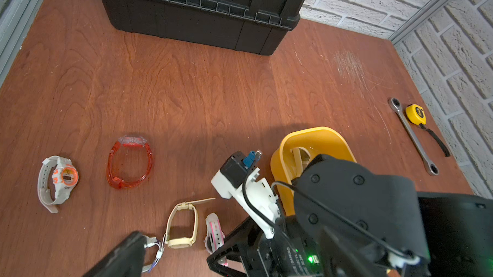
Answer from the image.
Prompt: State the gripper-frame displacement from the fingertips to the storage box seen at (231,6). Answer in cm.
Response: 0.6 left, 13.0 up, 36.4 forward

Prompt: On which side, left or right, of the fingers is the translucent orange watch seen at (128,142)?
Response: left

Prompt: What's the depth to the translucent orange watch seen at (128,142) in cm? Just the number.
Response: 29.0

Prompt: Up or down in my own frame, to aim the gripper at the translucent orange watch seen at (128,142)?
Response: down

